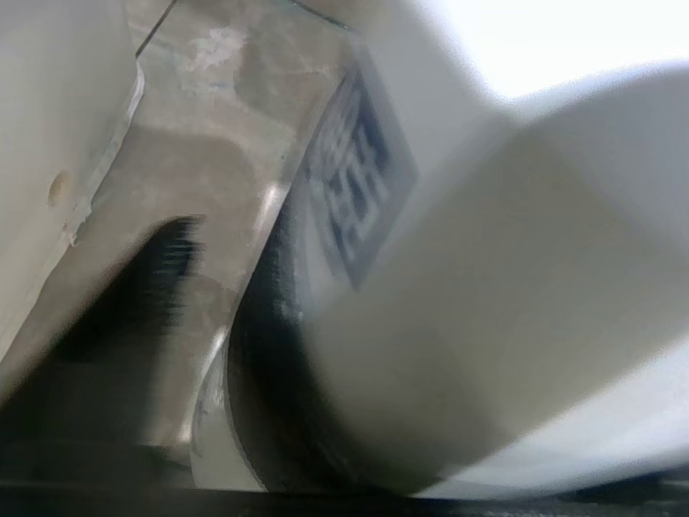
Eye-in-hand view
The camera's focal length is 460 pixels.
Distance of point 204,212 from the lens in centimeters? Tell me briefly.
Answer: Estimated at 29.3 centimetres.
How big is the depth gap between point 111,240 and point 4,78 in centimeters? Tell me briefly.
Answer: Something like 10.5 centimetres.
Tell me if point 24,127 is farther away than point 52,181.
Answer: No
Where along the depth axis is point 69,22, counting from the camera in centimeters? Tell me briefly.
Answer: Roughly 19.1 centimetres from the viewpoint.
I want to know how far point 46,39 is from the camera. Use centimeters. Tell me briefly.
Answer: Point 46,39 sits about 17.5 centimetres away.
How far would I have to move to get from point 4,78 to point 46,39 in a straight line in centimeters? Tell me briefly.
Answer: I'd say 3.2 centimetres.
